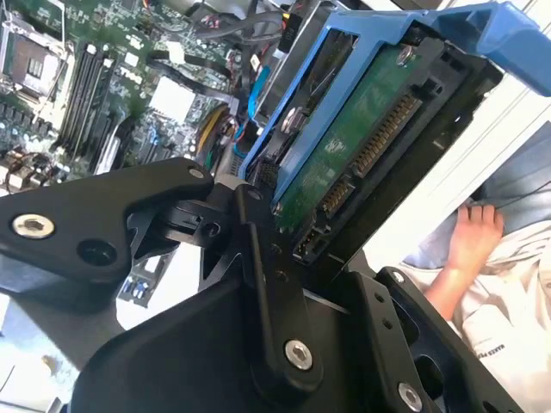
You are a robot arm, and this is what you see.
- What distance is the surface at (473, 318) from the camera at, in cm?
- I'd estimate 68.1 cm.
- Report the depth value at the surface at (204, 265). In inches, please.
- Approximately 4.2 in.
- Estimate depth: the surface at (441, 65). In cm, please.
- Somewhere near 8.2 cm.
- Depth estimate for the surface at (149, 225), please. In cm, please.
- About 9.8 cm.
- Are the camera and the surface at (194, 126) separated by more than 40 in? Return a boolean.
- false
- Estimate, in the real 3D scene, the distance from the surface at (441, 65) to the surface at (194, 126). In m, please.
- The distance is about 0.392 m.
